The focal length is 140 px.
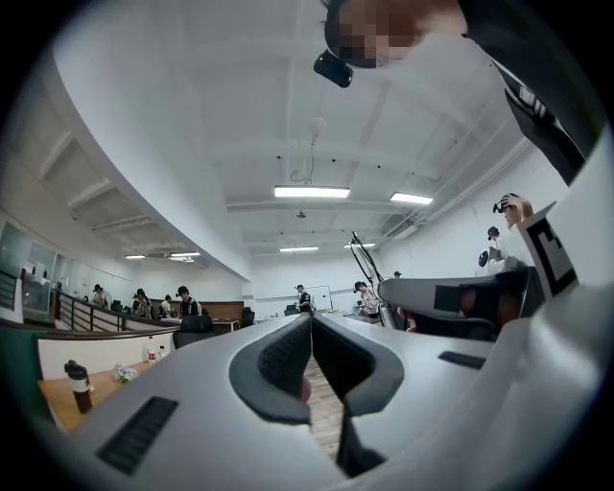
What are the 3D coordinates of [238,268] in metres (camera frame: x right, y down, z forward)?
(-1.891, 0.656, 3.738)

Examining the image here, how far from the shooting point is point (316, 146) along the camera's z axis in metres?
2.219

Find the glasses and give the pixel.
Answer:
[369,263]

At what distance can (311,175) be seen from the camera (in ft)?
8.752

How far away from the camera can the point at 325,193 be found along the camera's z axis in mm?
2136

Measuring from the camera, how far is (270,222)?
3.999 meters

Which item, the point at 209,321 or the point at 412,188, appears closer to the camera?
the point at 209,321

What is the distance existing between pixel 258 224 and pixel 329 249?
3009 millimetres

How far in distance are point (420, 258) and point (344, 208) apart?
3328mm

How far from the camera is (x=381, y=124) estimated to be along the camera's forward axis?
186.4 centimetres

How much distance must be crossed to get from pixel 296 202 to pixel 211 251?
2.075m

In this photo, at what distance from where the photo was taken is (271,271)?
5.302m

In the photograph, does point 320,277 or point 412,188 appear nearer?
point 412,188

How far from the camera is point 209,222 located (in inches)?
86.99

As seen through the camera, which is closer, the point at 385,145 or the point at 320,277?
the point at 385,145

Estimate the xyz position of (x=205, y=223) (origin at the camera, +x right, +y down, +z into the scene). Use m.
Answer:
(-1.651, -0.332, 2.070)

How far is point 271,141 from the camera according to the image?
6.696ft

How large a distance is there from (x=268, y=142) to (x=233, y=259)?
273.7 centimetres
